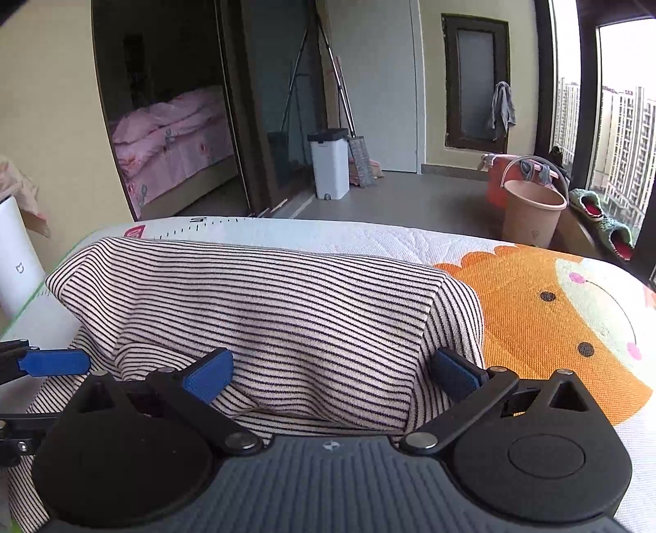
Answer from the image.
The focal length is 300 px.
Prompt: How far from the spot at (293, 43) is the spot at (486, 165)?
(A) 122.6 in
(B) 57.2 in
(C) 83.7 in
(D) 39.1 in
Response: B

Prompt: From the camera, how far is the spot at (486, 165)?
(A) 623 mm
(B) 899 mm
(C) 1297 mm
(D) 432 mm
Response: C

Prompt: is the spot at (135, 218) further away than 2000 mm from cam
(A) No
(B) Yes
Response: A

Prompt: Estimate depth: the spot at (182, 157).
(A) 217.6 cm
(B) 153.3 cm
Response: B

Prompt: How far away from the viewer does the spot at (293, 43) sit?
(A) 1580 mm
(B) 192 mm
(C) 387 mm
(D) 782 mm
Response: A

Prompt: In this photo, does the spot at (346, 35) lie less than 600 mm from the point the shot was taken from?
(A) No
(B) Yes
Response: A

